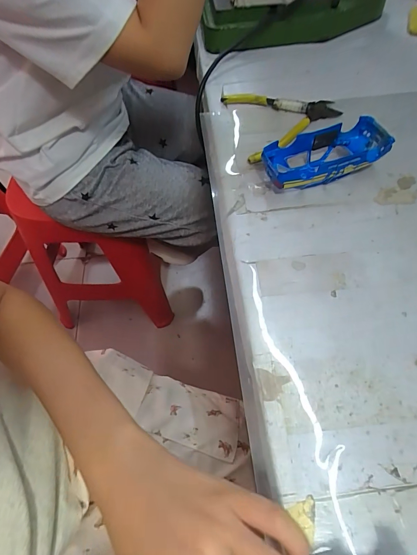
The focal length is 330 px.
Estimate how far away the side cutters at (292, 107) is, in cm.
41.5
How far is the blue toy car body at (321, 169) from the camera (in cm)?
35.8
